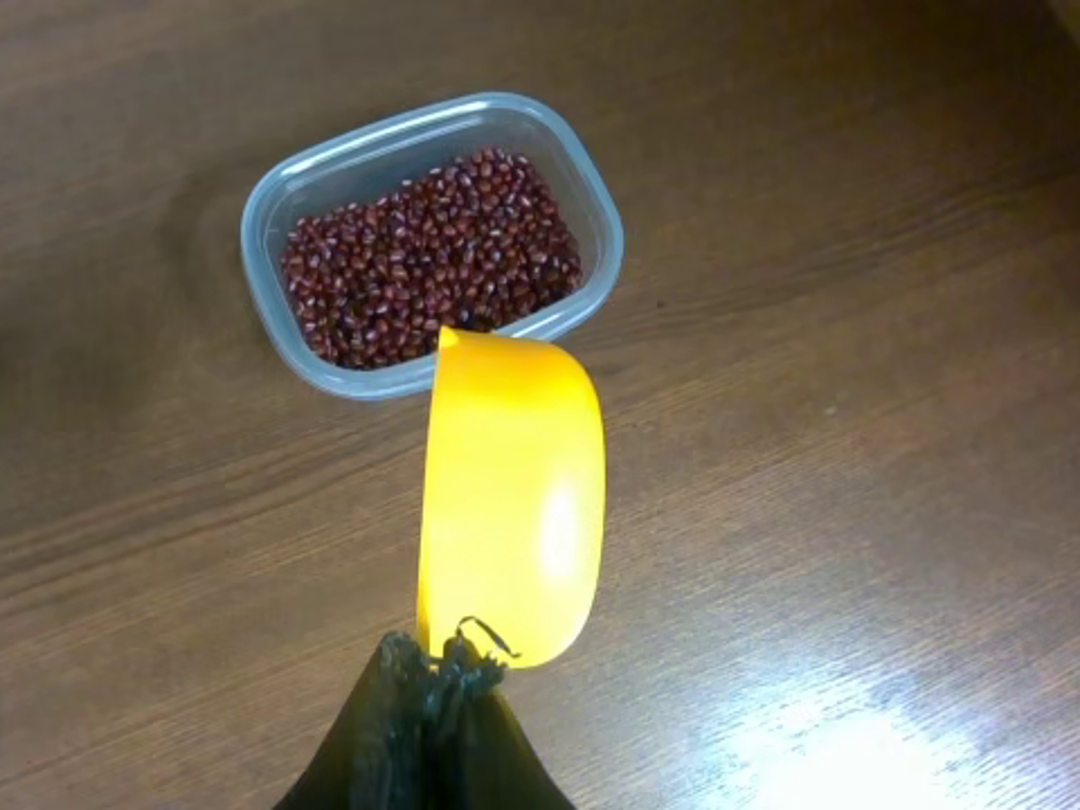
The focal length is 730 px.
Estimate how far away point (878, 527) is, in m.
0.372
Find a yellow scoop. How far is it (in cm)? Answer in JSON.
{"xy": [514, 509], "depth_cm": 10.0}
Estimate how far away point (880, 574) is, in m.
0.366
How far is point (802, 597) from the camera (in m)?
0.360
